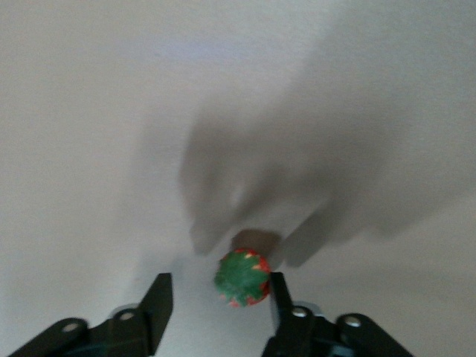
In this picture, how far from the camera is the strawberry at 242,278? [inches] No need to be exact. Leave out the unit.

6

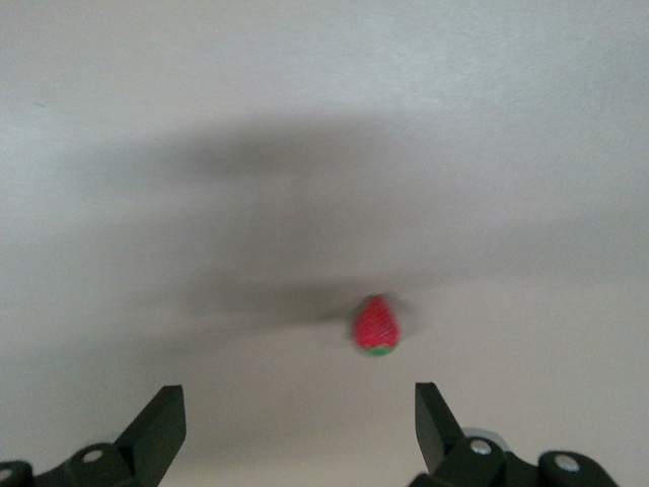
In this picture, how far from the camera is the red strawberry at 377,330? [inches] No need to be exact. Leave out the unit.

10

